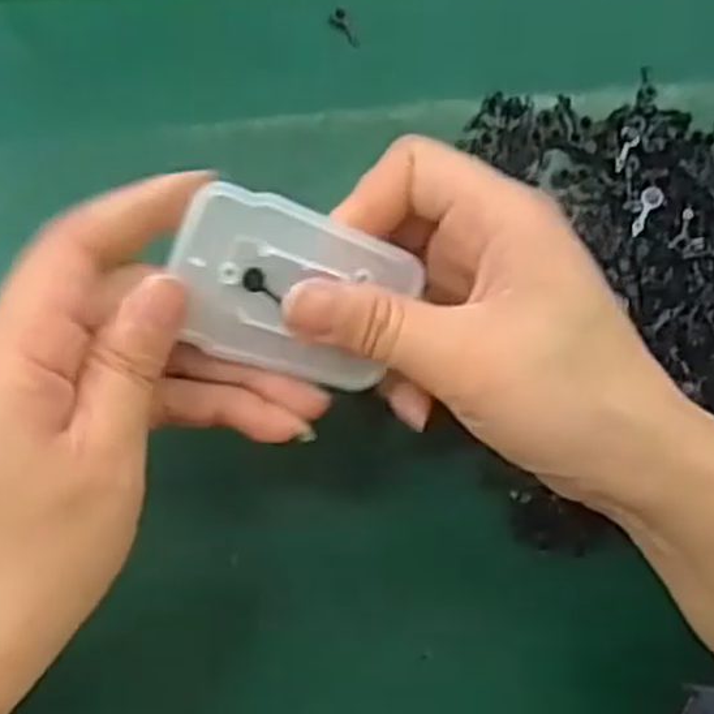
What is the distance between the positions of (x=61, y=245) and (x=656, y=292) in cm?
21.5

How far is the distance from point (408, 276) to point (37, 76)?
15.7 cm

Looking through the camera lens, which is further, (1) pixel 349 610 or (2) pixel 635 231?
(2) pixel 635 231

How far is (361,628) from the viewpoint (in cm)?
32.0

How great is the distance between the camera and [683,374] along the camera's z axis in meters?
0.341

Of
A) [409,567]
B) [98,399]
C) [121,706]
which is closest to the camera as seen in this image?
[98,399]

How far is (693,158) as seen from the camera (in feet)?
1.184

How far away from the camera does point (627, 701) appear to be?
1.006 feet

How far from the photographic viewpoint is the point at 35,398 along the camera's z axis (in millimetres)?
218

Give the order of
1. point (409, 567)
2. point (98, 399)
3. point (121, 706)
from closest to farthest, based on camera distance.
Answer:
point (98, 399) → point (121, 706) → point (409, 567)

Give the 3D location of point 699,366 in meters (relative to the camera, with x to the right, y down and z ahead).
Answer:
(0.121, 0.004, 0.340)

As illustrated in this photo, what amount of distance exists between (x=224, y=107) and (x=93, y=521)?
17.3 centimetres

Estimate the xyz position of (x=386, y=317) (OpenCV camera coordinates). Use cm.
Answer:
(0.8, -1.0, 25.4)

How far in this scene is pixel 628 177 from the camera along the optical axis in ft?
1.165

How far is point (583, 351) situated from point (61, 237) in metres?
0.134

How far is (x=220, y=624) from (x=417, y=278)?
0.134 m

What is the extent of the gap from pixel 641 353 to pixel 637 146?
13.2 centimetres

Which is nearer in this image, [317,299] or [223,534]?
[317,299]

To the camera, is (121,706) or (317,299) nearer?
(317,299)

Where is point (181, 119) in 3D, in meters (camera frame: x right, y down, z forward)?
(-0.061, -0.082, 0.332)

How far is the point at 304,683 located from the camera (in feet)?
1.028

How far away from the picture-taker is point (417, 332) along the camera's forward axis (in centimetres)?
25.1

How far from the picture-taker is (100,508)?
0.724 ft
